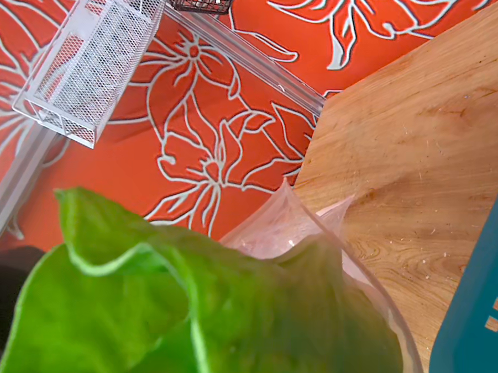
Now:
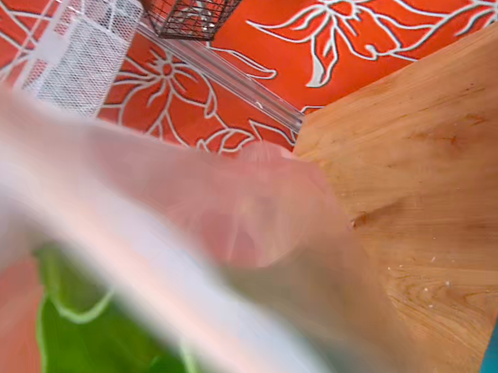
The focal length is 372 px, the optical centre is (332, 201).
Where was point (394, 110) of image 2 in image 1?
[409, 88]
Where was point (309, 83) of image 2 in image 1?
[330, 65]
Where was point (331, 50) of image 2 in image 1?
[349, 30]
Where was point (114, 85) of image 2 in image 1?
[142, 65]
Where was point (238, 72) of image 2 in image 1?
[261, 54]
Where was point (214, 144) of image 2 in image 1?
[237, 125]
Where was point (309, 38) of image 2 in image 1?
[328, 17]
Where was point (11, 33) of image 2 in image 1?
[53, 14]
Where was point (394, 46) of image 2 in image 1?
[411, 24]
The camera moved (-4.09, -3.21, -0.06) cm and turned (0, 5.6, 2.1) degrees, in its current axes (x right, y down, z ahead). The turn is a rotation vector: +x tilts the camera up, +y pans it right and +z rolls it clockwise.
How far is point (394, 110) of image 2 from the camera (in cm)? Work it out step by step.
In image 1: (409, 88)
Lens distortion: small, but non-square pixels can throw off triangulation
Estimated depth ~ 57.1 cm
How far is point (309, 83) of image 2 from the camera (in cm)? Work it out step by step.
In image 1: (330, 65)
Lens distortion: small, but non-square pixels can throw off triangulation
Estimated depth ~ 74.3 cm
